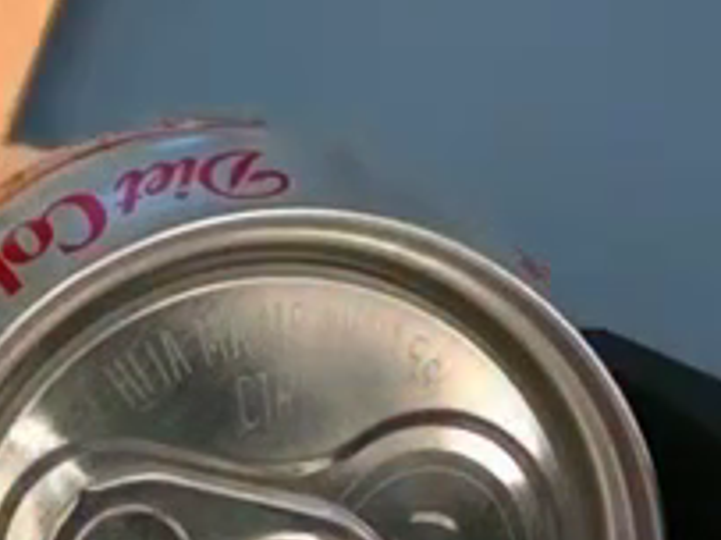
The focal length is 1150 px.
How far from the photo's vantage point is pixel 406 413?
0.084 m

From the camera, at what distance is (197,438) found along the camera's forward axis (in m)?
0.079

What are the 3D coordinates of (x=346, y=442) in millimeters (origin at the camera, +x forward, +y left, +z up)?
(83, 1, -12)

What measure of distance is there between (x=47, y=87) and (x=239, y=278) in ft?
0.838

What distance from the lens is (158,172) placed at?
3.29 inches

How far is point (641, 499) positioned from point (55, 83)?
26.0 centimetres

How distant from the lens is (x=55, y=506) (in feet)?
0.250

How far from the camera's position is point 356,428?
83 mm

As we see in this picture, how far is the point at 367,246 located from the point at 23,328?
2.4 cm

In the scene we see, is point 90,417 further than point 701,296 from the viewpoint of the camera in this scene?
No

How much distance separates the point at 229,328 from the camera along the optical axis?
0.262 ft

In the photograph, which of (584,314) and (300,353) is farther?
(584,314)

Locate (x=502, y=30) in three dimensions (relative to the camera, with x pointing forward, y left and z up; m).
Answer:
(0.356, -0.040, 0.072)

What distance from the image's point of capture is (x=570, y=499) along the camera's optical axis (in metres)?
0.088

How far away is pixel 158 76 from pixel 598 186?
0.437 ft

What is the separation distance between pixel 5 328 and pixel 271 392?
0.062ft

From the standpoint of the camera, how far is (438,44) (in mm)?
350

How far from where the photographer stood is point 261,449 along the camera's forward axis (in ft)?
0.266

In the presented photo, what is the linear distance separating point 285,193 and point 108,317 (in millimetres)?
15

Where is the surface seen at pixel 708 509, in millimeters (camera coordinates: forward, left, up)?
(91, -24, -17)
